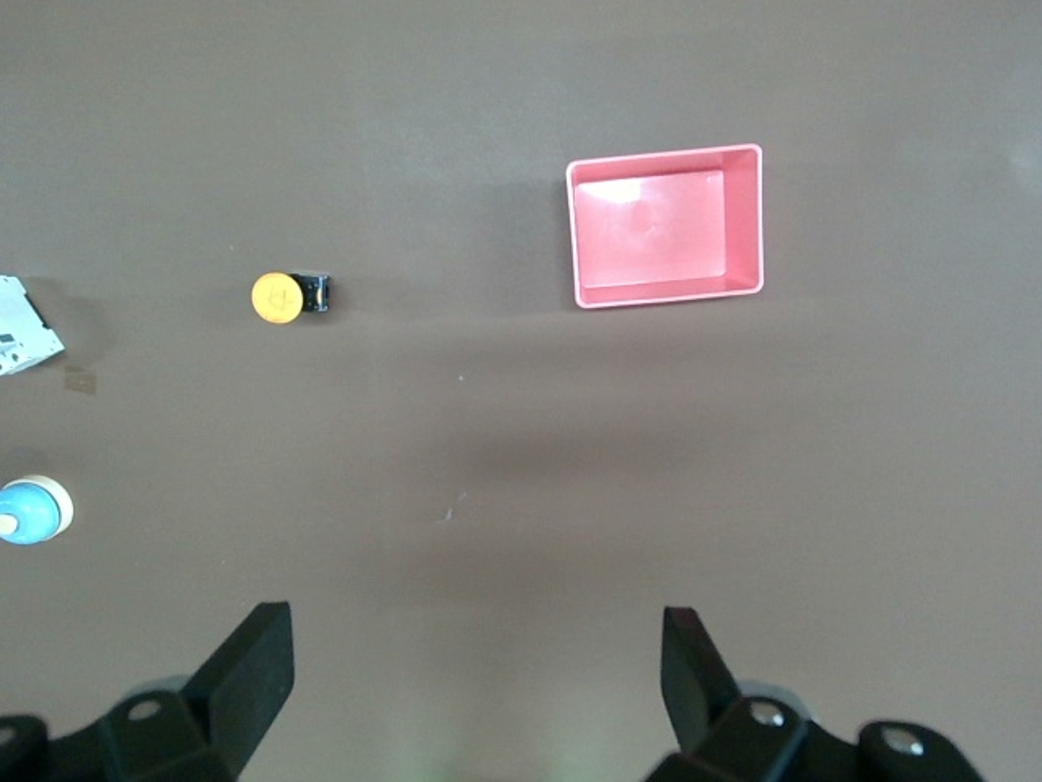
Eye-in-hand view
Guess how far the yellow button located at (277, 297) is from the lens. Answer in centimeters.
47.8
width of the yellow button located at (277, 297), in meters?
0.039
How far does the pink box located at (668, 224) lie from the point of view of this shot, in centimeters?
53.5
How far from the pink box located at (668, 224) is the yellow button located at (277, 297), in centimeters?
32.3
